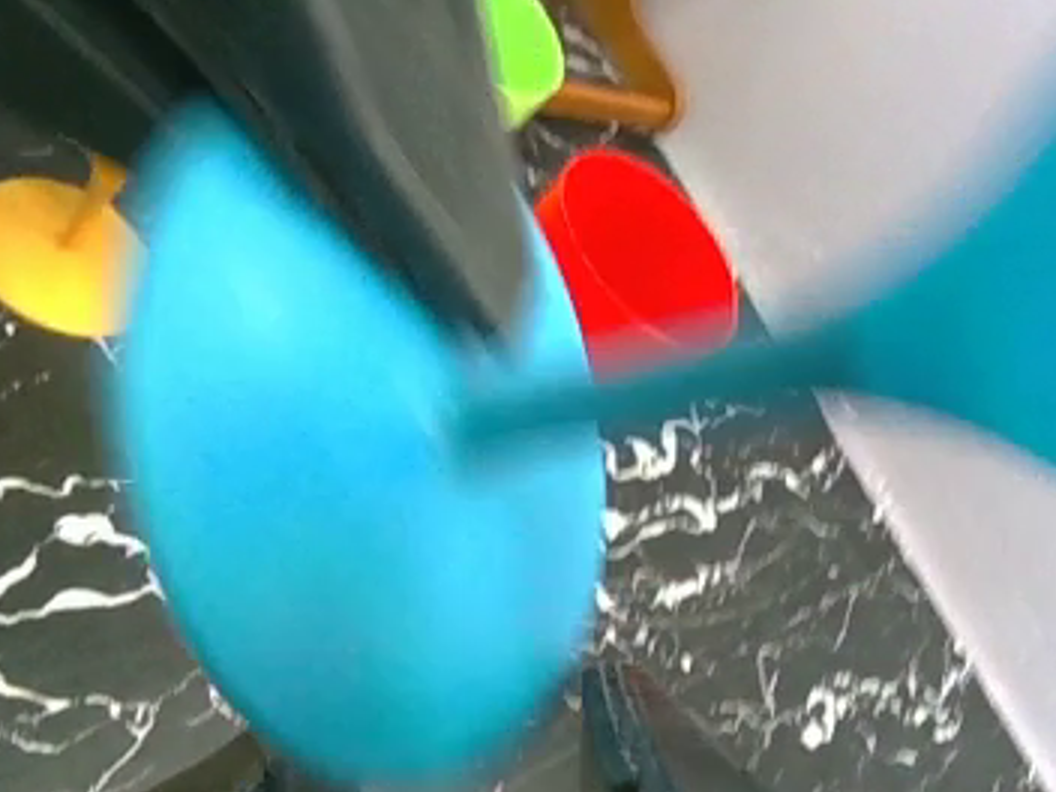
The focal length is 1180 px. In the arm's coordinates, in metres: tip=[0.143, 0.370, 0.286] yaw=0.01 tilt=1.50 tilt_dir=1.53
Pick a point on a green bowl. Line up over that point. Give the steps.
Green bowl: at (523, 43)
Where the gripper would land: (472, 684)
Offset right in the picture: about 0.080 m
Offset up in the picture: about 0.343 m
Picture right, in the arm's axes = (cos(yaw), sin(yaw)) = (cos(0.01), sin(0.01)) = (1.000, 0.010)
Picture up, in the arm's axes = (-sin(yaw), cos(yaw)) = (-0.010, 1.000)
Move = offset right * picture right + offset up * picture up = 0.080 * (1.000, 0.010) + 0.343 * (-0.010, 1.000) = (0.077, 0.344) m
Target = tip + move = (0.143, 0.370) + (0.077, 0.344) = (0.220, 0.714) m
Distance to move = sqrt(0.077^2 + 0.344^2) = 0.353 m
Lined up before the move (within 0.02 m)? 0.353 >= 0.02, so no
